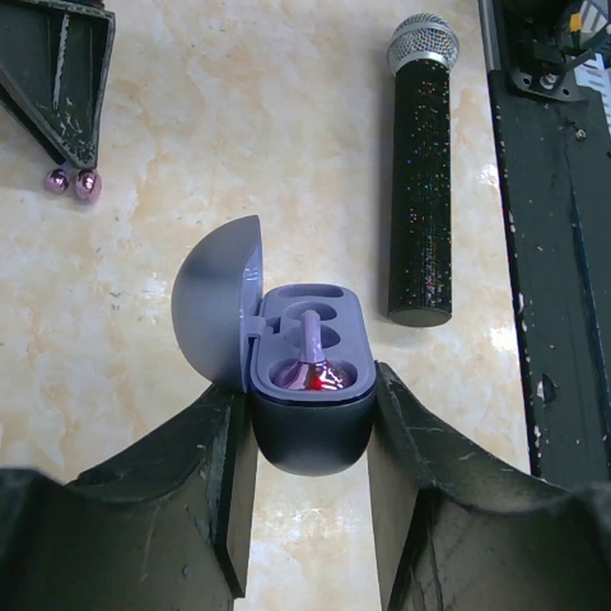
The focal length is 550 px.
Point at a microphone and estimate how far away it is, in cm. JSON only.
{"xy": [423, 50], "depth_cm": 38.3}
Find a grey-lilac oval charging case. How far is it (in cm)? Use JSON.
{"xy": [236, 323], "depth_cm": 10.9}
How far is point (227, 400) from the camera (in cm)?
11.0
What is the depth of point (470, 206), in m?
0.406
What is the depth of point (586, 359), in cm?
39.1
